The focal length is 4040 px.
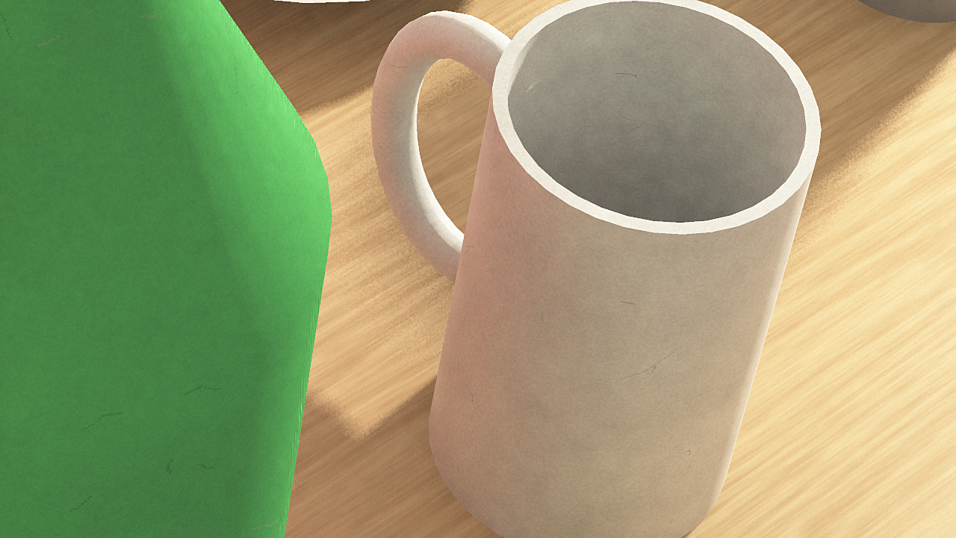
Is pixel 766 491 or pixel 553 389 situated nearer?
pixel 553 389

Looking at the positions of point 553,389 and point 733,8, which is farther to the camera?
point 733,8

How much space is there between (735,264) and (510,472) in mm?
80

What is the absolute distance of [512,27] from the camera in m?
0.967

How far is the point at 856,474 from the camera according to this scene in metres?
0.890

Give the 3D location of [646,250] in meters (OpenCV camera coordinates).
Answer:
(0.033, -0.004, 0.789)

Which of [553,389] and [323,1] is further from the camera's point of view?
[323,1]

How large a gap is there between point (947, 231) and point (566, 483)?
143 mm

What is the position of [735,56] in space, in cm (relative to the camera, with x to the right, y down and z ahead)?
(5.3, -4.4, 83.0)

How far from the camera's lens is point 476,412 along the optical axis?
2.781 feet

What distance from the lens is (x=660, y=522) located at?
0.861 metres

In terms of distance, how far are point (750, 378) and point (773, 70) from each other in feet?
0.223

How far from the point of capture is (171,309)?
1.883 feet

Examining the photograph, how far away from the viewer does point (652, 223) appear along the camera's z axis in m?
0.787

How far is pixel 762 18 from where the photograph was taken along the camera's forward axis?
980 mm

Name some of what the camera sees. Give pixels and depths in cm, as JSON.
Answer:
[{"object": "mug", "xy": [583, 296], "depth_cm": 80.3}]

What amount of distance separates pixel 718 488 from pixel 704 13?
111mm

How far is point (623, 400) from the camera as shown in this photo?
824mm
